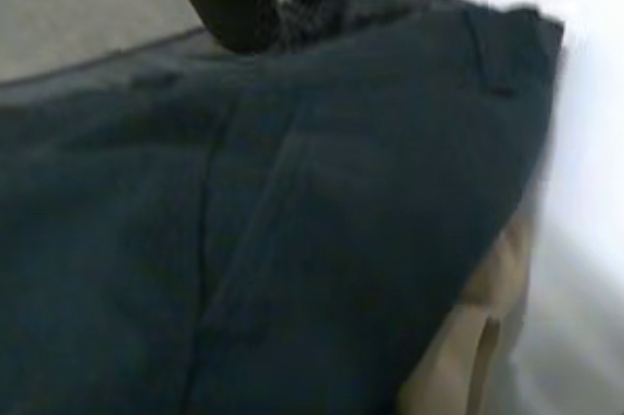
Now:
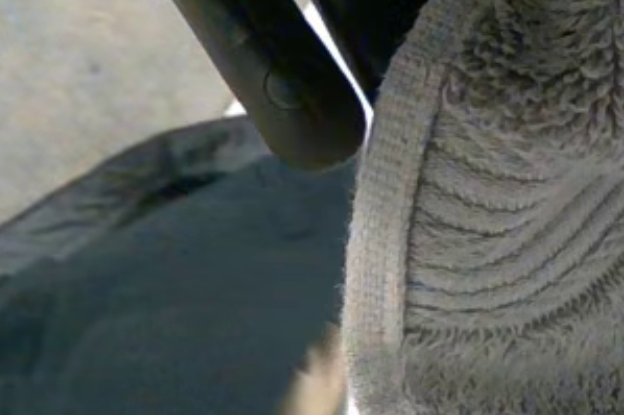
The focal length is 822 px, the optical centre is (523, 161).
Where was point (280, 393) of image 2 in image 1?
[477, 259]
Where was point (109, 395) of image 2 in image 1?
[314, 201]
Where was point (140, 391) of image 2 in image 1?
[345, 207]
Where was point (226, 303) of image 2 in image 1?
[430, 151]
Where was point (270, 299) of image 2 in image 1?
[474, 162]
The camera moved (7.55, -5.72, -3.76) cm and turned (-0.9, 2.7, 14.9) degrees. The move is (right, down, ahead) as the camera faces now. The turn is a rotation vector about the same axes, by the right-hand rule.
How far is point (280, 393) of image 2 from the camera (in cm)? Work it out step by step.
In image 1: (477, 259)
Lens distortion: small
With the camera's turn undone = (477, 259) rotated by (0.9, -2.7, -14.9) degrees = (464, 260)
Parallax in x = 464 − 280 = 184 px
Pixels from centre = 464 − 523 = -59 px
Depth = (focal length × move right − pixels from centre × move ahead) ÷ parallax = (822 × 7.55 − (-59) × (-3.76)) ÷ 184 = (6206.1 − 221.84) ÷ 184 = 5984.26 ÷ 184 = 32.5 cm
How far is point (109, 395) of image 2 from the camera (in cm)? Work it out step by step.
In image 1: (314, 201)
Lens distortion: small
With the camera's turn undone = (314, 201) rotated by (0.9, -2.7, -14.9) degrees = (289, 247)
Parallax in x = 289 − 109 = 180 px
Pixels from centre = 289 − 523 = -234 px
Depth = (focal length × move right − pixels from centre × move ahead) ÷ parallax = (822 × 7.55 − (-234) × (-3.76)) ÷ 180 = (6206.1 − 879.84) ÷ 180 = 5326.26 ÷ 180 = 29.6 cm
